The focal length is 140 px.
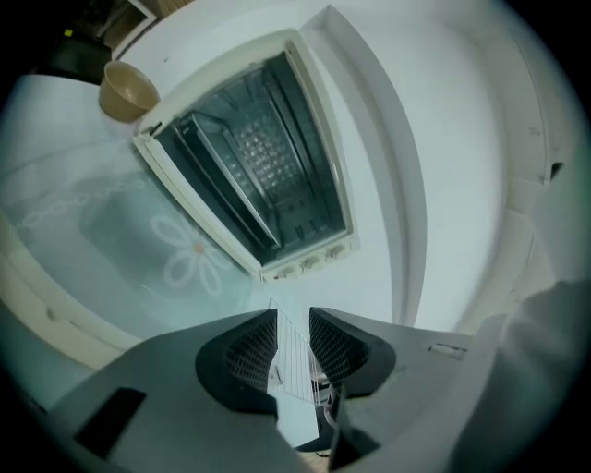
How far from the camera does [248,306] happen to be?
257 millimetres

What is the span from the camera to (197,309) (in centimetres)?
15.0

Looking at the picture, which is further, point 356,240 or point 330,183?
point 356,240

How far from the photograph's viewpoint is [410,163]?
0.483 meters

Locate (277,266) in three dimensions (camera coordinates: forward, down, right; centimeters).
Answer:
(31.1, 6.4, -4.1)

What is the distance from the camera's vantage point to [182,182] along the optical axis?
167mm

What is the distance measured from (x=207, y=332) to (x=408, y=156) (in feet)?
2.663

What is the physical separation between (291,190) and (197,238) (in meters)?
0.340

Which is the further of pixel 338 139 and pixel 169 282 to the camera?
pixel 338 139

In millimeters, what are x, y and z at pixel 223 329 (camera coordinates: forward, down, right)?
(68, 53, -42)

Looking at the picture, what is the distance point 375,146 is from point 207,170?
2.323 feet

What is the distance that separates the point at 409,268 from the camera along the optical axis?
0.833 metres

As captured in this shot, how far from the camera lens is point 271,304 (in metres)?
0.351

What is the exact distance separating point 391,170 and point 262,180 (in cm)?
63.6

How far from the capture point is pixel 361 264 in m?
0.795

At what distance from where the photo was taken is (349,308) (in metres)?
0.939

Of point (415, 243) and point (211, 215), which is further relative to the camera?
point (415, 243)
